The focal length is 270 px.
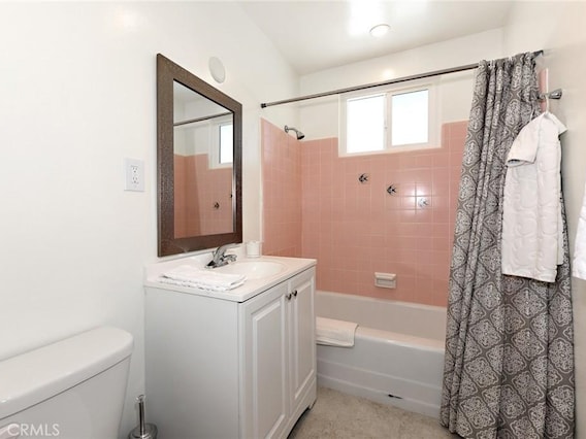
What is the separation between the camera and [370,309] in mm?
2499

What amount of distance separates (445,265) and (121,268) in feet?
7.58

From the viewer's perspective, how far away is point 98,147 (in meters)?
0.99

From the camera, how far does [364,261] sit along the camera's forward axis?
8.43 feet

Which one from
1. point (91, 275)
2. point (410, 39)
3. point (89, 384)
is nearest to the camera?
point (89, 384)

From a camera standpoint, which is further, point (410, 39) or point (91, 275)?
point (410, 39)

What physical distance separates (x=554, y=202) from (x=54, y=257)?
1.88 m

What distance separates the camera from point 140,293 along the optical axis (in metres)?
1.15

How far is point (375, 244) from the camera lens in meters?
2.53

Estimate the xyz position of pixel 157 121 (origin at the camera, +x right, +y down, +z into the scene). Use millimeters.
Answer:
(-613, -444, 1222)

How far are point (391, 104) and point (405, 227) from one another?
113 centimetres

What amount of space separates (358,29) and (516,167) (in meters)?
1.53

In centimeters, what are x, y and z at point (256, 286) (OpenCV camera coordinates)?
(-15, 27, 107)

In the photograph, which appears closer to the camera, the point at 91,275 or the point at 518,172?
the point at 91,275

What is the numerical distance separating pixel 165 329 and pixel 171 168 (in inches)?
28.3

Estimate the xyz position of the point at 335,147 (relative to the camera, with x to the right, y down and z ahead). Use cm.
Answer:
(41, -69, 266)

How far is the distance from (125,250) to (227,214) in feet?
2.27

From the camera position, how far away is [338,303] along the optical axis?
2624 mm

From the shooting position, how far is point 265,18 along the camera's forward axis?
193 centimetres

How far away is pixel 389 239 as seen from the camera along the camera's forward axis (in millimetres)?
2479

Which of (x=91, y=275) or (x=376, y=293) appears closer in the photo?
(x=91, y=275)

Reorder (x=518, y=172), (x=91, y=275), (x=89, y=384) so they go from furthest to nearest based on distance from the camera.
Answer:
(x=518, y=172) > (x=91, y=275) > (x=89, y=384)

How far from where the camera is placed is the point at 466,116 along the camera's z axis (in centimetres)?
222
